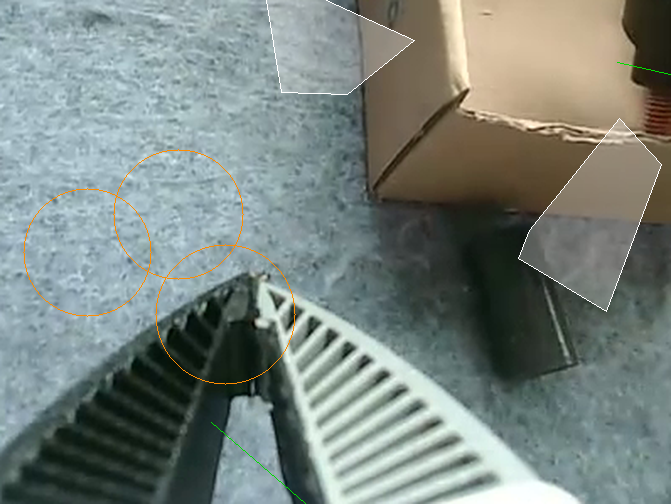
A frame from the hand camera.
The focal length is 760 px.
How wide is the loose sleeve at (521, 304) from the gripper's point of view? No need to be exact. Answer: 2 cm
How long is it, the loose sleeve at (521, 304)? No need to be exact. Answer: 4 cm
